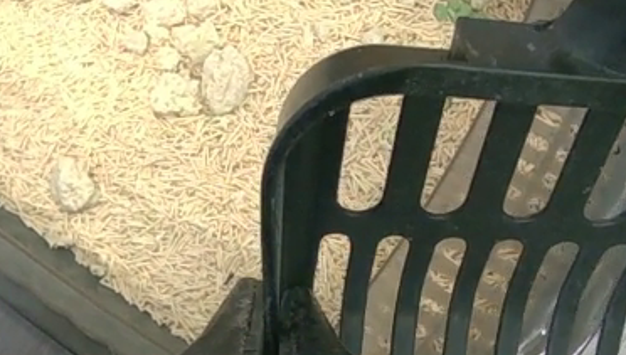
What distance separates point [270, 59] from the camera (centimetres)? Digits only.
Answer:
34.0
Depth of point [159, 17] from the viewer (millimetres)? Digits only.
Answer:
351
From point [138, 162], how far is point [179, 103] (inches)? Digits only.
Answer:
1.3
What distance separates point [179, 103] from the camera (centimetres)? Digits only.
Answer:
34.1
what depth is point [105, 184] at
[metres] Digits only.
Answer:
0.346
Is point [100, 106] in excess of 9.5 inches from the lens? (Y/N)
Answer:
Y
